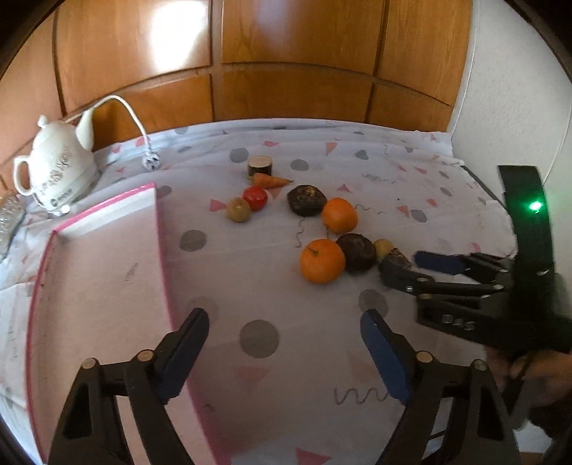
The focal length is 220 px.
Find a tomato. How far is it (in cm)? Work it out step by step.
Pixel: (257, 197)
Edge pixels: (249, 187), (263, 207)
Span in pixels = √((263 − 249)² + (207 − 187)²) = 24 px
Physical span ≈ 2.9 cm
Depth = focal length × physical span ÷ span in pixels = 220 × 2.9 ÷ 24 = 26.6 cm
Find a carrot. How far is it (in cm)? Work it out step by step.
Pixel: (261, 180)
Edge pixels: (252, 178), (284, 186)
Span in pixels = √((284 − 252)² + (186 − 178)²) = 33 px
Physical span ≈ 4.6 cm
Depth = focal length × physical span ÷ span in pixels = 220 × 4.6 ÷ 33 = 30.7 cm
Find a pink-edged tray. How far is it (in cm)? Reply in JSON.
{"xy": [100, 302], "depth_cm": 15.6}
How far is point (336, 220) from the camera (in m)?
0.23
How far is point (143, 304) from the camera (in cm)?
16.3
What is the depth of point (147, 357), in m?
0.07
